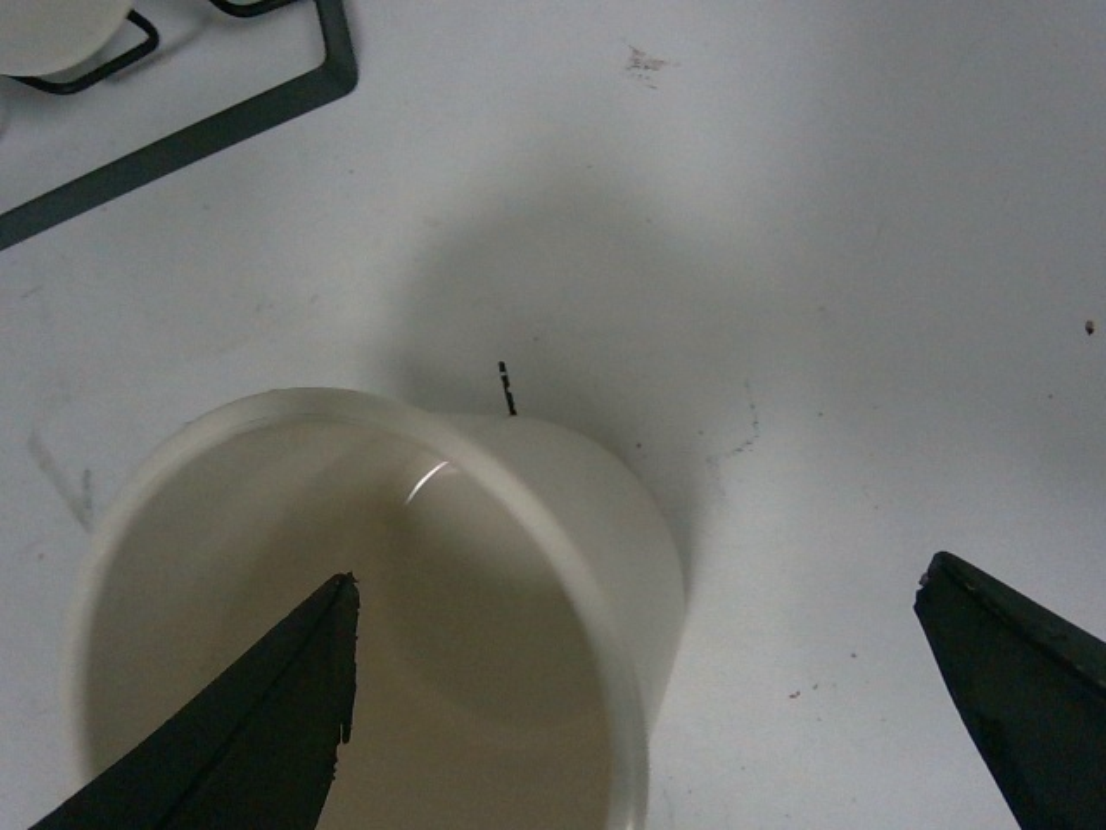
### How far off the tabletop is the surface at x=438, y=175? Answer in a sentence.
It's 0.0 cm up.

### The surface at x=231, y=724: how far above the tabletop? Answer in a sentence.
It's 11.1 cm up.

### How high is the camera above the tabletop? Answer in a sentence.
The camera is at 16.9 cm.

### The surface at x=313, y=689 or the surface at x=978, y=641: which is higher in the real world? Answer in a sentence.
It's the surface at x=313, y=689.

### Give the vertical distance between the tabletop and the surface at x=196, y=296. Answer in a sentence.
It's 0.0 cm up.

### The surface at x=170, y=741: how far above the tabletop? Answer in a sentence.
Its height is 11.5 cm.

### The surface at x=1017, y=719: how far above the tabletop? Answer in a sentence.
It's 7.6 cm up.

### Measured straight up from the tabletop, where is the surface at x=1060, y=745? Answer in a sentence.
It's 8.2 cm up.

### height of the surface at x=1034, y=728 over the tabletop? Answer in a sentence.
Its height is 7.8 cm.

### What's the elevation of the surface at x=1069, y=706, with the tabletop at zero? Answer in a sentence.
Its height is 8.3 cm.

